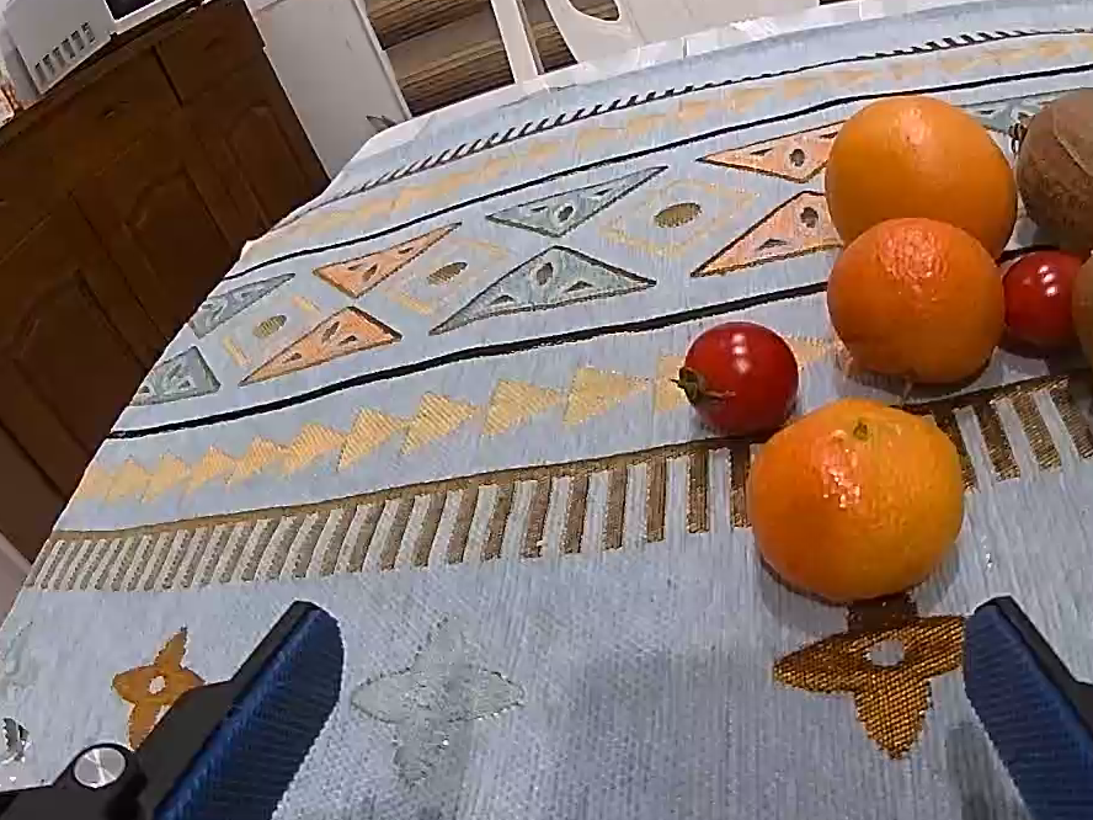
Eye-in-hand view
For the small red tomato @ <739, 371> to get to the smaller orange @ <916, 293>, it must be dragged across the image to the right.
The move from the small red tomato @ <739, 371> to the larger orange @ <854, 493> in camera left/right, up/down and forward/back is 0.02 m to the right, 0.02 m down and 0.05 m back.
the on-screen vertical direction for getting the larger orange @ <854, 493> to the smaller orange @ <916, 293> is up
